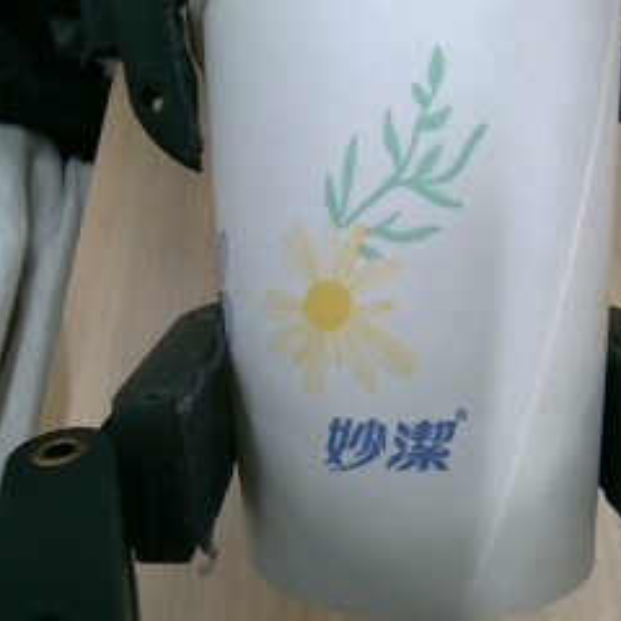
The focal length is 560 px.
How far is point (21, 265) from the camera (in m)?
0.23
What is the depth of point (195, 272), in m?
0.21
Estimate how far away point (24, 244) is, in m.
0.23
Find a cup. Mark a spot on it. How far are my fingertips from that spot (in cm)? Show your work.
Where the fingertips would meet: at (402, 342), depth ~ 11.2 cm
Cup: at (415, 117), depth ~ 5.9 cm
Forward = object depth - fingertip depth = 5.9 - 11.2 = -5.3 cm
Right of the fingertips ~ -0.3 cm
Down from the fingertips ~ -2.7 cm
Total distance = sqrt(forward**2 + right**2 + down**2) = sqrt((-5.3)**2 + (-0.3)**2 + (-2.7)**2) = 6.0 cm
